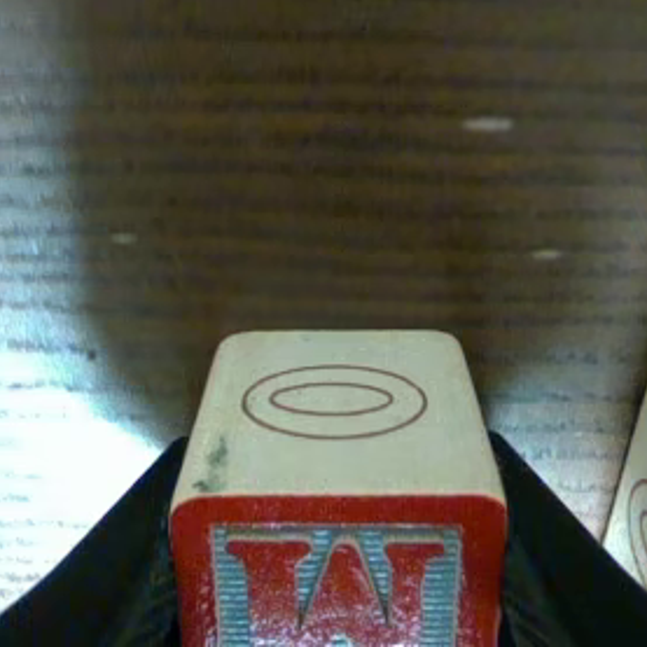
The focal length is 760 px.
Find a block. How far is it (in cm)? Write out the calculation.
Pixel: (339, 510)
Edges: (176, 489), (501, 489)
Span in pixels = 501 - 176 = 325 px
Actual span: about 3.0 cm
Depth = focal length * actual span / span in pixels = 760 * 3.0 / 325 = 7.0 cm
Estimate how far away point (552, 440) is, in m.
0.10
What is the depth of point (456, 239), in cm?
9.0
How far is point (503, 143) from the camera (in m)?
0.09
